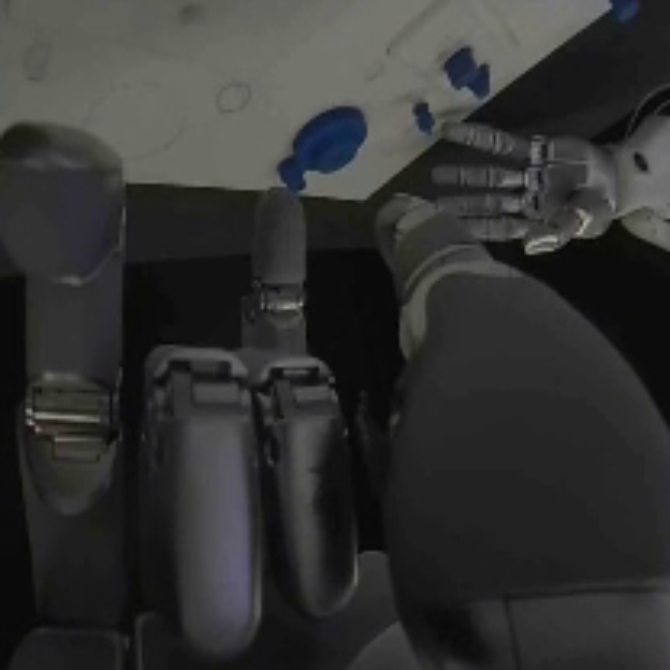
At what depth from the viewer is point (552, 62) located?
353 millimetres

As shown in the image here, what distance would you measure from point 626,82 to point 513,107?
0.201 metres

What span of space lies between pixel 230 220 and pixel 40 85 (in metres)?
0.241

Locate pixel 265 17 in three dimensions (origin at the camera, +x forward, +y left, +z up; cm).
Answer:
(18.6, 3.5, 12.2)

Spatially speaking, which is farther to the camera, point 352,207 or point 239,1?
point 352,207

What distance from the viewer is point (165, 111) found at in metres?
0.233

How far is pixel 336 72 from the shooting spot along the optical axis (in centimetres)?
26.6

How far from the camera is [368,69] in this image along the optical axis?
0.276 meters

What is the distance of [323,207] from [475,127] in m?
0.196

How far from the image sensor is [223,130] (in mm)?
273

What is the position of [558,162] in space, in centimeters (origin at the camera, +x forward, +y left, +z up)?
(33.3, -19.5, 11.9)

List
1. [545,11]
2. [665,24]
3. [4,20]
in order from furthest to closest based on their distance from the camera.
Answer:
[665,24] > [545,11] > [4,20]

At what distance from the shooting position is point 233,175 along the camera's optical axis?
0.326 m

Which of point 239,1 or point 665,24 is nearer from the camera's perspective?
point 239,1

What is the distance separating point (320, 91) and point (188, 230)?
0.177 meters

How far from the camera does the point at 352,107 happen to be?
310 millimetres

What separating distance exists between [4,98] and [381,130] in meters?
0.287

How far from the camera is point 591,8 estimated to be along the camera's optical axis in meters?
0.275

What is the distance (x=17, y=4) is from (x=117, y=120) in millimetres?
102

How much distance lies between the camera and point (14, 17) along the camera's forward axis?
0.402 feet

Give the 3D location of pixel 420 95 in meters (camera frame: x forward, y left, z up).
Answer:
(0.328, -0.069, 0.158)

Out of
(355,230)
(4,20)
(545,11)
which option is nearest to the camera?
(4,20)

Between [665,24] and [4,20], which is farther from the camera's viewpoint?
[665,24]
